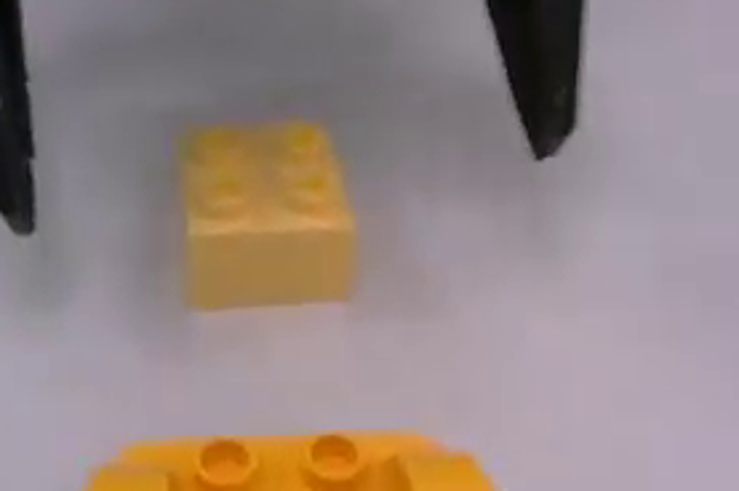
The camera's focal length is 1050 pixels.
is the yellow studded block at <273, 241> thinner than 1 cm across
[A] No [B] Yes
[A] No
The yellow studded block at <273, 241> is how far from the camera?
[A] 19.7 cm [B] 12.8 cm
[A] 19.7 cm
